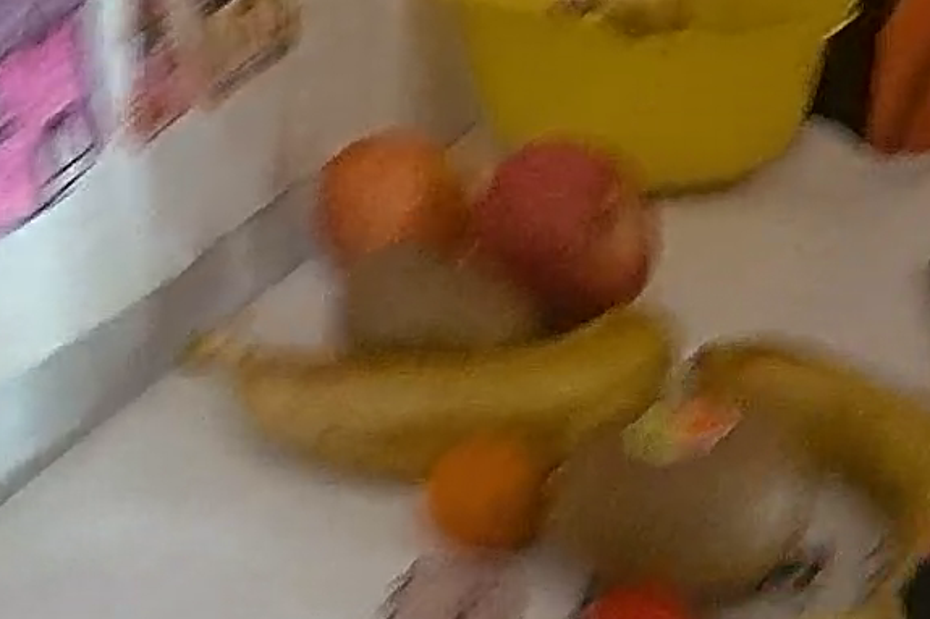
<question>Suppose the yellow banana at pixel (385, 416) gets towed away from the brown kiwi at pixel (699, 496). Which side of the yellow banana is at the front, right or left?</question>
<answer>Left</answer>
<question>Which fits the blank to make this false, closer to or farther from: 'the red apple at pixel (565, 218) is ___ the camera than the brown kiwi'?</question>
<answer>Closer to</answer>
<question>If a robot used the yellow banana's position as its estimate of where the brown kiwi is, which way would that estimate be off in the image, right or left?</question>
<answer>Left</answer>
